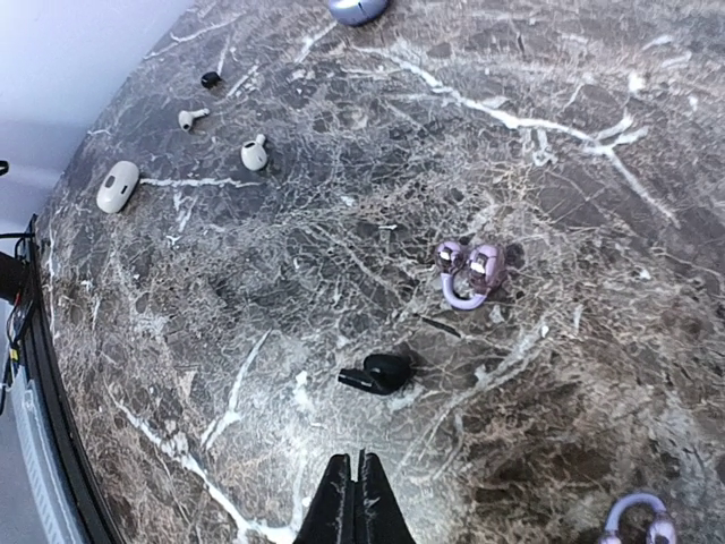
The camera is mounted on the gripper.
distance camera to the black earbud @ (x=381, y=373): 0.137 meters
direct distance the spot at (x=171, y=316)–the black earbud @ (x=381, y=373): 0.153 meters
more remote of the table @ (x=589, y=170) and the spot at (x=233, y=139): the spot at (x=233, y=139)
viewer distance to the spot at (x=199, y=444): 0.179 meters
sensor-to-spot at (x=23, y=290) distance: 0.403 meters
the spot at (x=171, y=316) compared to the spot at (x=573, y=387), nearer: the spot at (x=573, y=387)
the spot at (x=493, y=190) observed depth: 0.156 meters
measured depth of the spot at (x=671, y=274): 0.109 meters
